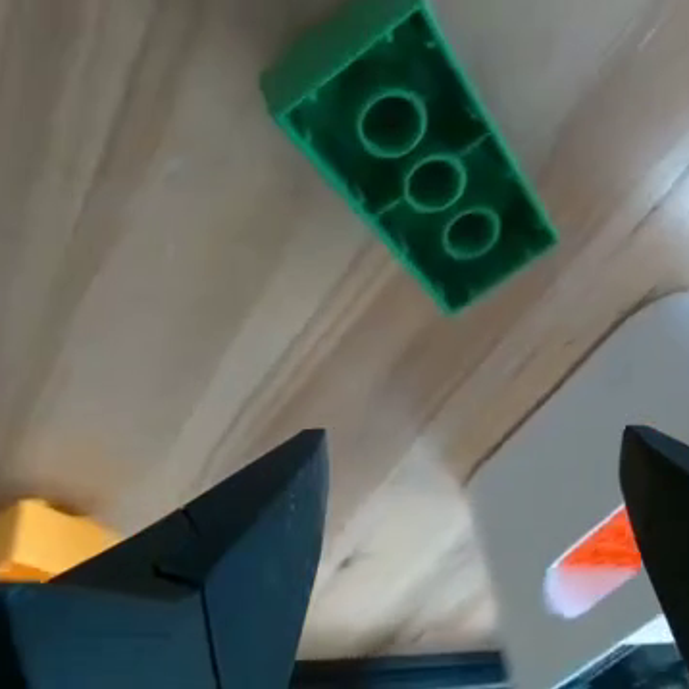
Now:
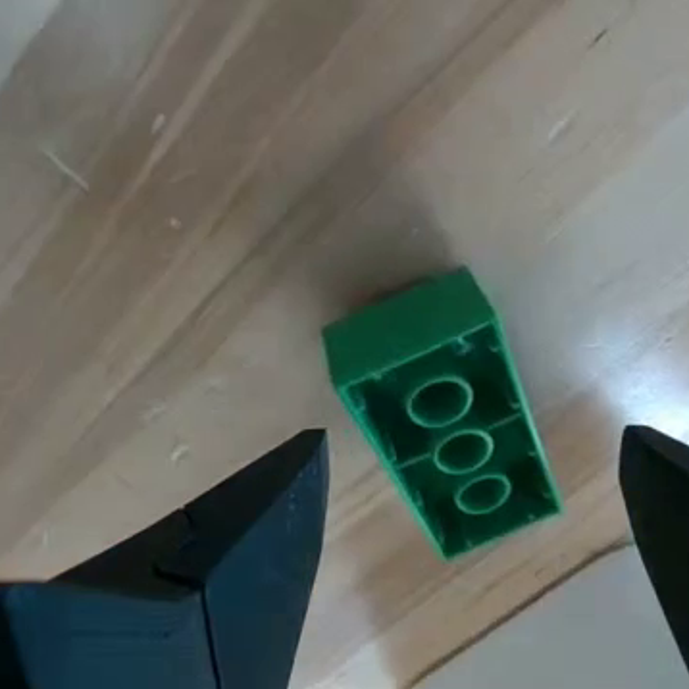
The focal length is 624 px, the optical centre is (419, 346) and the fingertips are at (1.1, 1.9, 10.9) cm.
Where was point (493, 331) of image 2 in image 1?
[423, 20]
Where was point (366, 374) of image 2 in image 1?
[302, 96]
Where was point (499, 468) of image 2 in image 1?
[480, 200]
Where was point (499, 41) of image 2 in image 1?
out of view
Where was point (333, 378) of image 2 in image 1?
[273, 107]
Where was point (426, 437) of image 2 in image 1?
[395, 174]
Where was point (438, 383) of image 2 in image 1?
[383, 100]
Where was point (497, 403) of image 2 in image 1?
[459, 121]
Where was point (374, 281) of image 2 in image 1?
[302, 9]
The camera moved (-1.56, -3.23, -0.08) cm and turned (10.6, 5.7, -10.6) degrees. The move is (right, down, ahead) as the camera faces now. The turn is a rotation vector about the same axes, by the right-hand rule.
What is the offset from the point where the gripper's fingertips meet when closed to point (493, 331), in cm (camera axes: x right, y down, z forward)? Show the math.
Match in image 1: (423, 20)
Lens distortion: small
With the camera's turn undone = (423, 20) rotated by (-10.6, -5.7, 10.6) degrees = (408, 155)
Shift in y = 155 - 331 = -176 px
Pixels from centre = 155 - 346 = -191 px
Depth = (focal length * move down - pixels from centre * move ahead) / shift = (624 * (-3.23) - (-191) * (-0.08)) / (-176) = (-2015.52 - 15.28) / (-176) = -2030.8 / (-176) = 11.5 cm
Right of the camera = (x - centre x) * depth / focal length = (493 - 419) * 11.5 / 624 = 1.4 cm
Down from the camera = (y - centre y) * depth / focal length = (331 - 346) * 11.5 / 624 = -0.3 cm
From the fingertips = (right, down, depth) - fingertips = (1.4, -0.3, 11.5) - (1.1, 1.9, 10.9) = (0.3, -2.2, 0.6) cm
Is that point where the fingertips would close? maybe
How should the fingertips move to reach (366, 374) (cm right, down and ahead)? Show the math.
Match in image 1: (302, 96)
Lens distortion: small
With the camera's turn undone = (302, 96) rotated by (-10.6, -5.7, 10.6) degrees = (282, 196)
Shift in y = 196 - 374 = -178 px
Pixels from centre = 196 - 346 = -150 px
Depth = (focal length * move down - pixels from centre * move ahead) / shift = (624 * (-3.23) - (-150) * (-0.08)) / (-178) = (-2015.52 - 12) / (-178) = -2027.52 / (-178) = 11.4 cm
Right of the camera = (x - centre x) * depth / focal length = (366 - 419) * 11.4 / 624 = -1.0 cm
Down from the camera = (y - centre y) * depth / focal length = (374 - 346) * 11.4 / 624 = 0.5 cm
From the fingertips = (right, down, depth) - fingertips = (-1.0, 0.5, 11.4) - (1.1, 1.9, 10.9) = (-2.1, -1.4, 0.5) cm
Is that point where the fingertips would close? maybe
